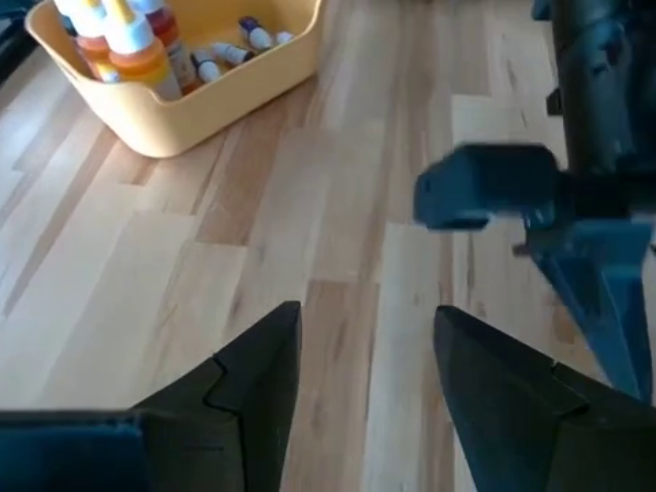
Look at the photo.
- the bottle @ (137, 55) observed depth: 28 centimeters
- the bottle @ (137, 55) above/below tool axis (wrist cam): up: 8 centimeters
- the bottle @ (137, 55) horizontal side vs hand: left
